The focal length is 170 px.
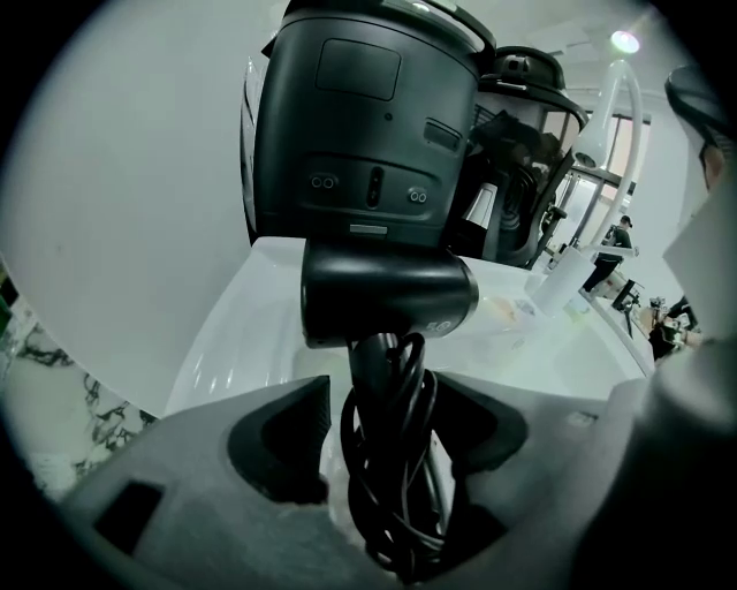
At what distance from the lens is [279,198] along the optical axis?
0.342m

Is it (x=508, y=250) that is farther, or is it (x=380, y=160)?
(x=508, y=250)

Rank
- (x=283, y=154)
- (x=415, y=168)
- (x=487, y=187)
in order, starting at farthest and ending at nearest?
(x=487, y=187) > (x=415, y=168) > (x=283, y=154)

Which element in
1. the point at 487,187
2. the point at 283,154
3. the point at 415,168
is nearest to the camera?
the point at 283,154

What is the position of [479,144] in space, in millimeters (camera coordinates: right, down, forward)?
(397, -544, 463)

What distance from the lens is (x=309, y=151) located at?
29.0 centimetres

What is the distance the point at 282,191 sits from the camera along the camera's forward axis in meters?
0.334

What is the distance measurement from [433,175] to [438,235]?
0.194 m

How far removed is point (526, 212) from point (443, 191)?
37.6cm

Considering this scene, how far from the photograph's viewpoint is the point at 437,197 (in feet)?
1.398

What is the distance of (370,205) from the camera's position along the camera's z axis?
0.395m

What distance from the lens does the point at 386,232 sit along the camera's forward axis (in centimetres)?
45.3

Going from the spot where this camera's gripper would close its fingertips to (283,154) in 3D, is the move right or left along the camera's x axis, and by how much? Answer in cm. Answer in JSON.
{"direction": "left", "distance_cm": 19.1}

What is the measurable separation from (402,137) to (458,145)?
17.0 centimetres

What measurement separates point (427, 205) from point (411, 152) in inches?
5.78

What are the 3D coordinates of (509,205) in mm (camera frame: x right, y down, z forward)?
(504, -317, 499)

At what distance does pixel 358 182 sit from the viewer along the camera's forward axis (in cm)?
35.3

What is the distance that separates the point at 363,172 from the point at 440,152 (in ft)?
0.667

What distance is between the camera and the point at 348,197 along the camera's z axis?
371 millimetres

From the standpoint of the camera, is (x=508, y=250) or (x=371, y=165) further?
(x=508, y=250)

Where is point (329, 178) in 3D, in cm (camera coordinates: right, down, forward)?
(-9.1, -24.9, 33.4)

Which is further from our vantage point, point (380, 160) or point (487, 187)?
point (487, 187)

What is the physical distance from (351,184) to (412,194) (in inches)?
6.11

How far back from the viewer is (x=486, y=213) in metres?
0.523

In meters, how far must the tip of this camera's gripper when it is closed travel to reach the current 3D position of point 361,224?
0.384

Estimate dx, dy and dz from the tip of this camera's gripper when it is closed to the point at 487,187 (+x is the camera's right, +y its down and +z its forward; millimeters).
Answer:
(399, -423, 380)
